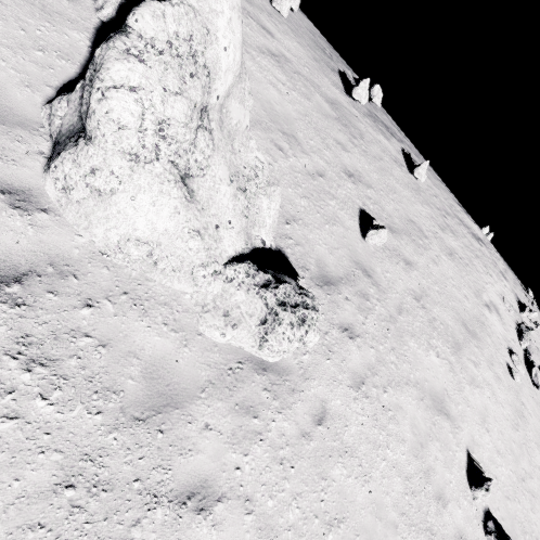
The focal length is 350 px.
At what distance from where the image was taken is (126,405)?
3927mm

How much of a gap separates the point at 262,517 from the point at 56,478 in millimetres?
2567

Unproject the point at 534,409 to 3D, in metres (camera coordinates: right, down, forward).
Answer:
(10.78, 5.70, 13.36)

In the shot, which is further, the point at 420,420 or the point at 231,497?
the point at 420,420

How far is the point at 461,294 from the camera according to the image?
40.4 feet

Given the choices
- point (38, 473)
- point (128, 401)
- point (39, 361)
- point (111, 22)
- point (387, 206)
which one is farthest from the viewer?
point (387, 206)

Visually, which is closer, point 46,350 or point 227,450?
point 46,350

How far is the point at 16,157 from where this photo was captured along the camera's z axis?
449 centimetres

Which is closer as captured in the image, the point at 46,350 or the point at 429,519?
the point at 46,350

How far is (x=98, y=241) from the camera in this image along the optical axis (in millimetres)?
4578

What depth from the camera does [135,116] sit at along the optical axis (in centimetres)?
398

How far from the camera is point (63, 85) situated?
544cm

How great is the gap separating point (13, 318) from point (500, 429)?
42.0ft

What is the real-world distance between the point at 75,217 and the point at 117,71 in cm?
177

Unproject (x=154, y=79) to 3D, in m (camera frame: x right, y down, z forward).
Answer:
(-1.25, -2.06, 4.03)

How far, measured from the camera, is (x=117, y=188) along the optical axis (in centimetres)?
430

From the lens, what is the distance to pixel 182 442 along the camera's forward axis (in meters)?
4.13

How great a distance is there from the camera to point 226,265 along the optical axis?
5.25m

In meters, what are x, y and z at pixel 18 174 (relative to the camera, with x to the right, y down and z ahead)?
(-3.02, -1.14, 4.42)

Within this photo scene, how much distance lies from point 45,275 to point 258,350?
2.94 m

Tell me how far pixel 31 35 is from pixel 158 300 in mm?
4371

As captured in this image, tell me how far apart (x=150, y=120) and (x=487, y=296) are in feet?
49.6

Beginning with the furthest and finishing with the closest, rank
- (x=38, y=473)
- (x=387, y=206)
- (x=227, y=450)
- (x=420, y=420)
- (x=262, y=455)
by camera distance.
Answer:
1. (x=387, y=206)
2. (x=420, y=420)
3. (x=262, y=455)
4. (x=227, y=450)
5. (x=38, y=473)
